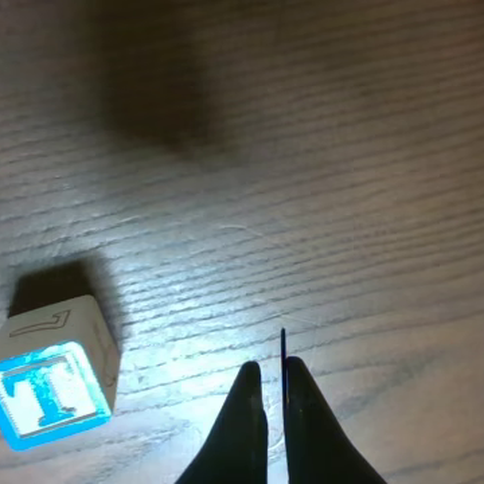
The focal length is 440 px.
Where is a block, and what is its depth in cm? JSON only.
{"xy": [45, 374], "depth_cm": 12.1}
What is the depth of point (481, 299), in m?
0.185
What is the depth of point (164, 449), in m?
0.173
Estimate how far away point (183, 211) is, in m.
0.146
